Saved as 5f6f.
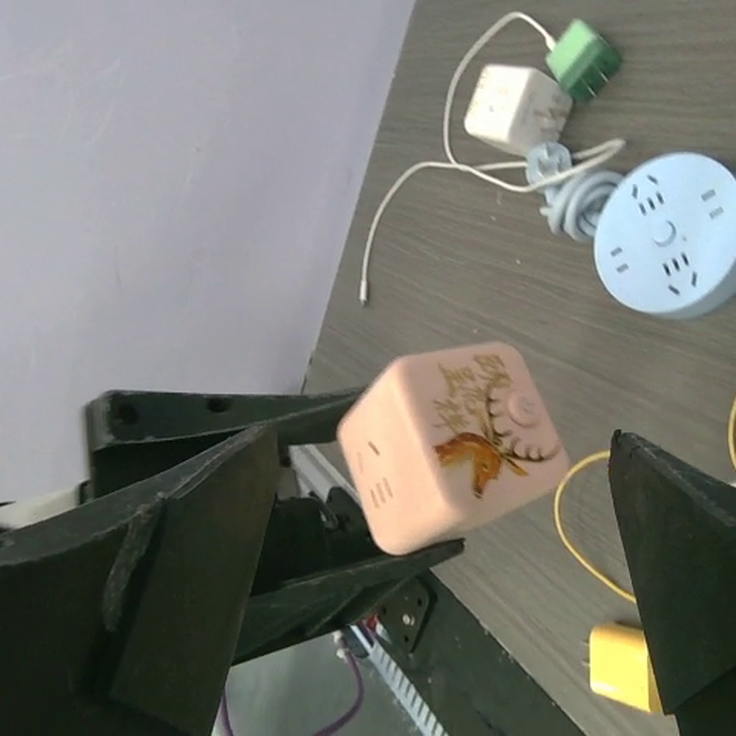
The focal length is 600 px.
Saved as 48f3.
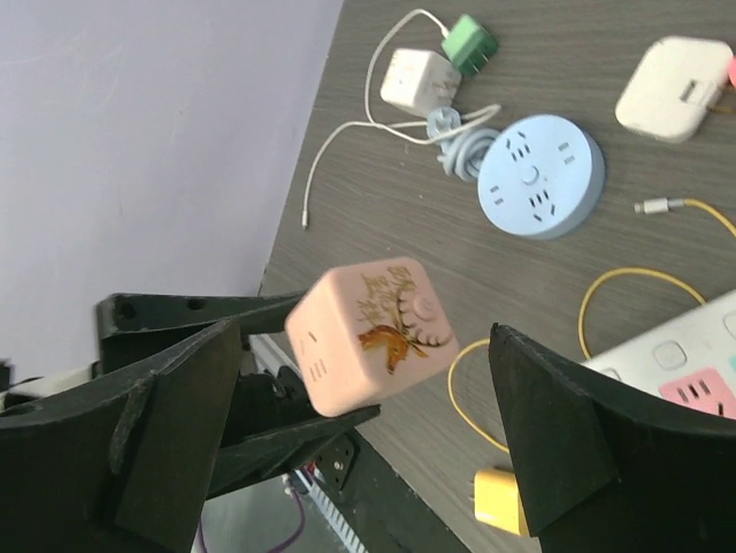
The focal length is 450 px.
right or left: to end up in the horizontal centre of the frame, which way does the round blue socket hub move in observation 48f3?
Left

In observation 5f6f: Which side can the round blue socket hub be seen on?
Right

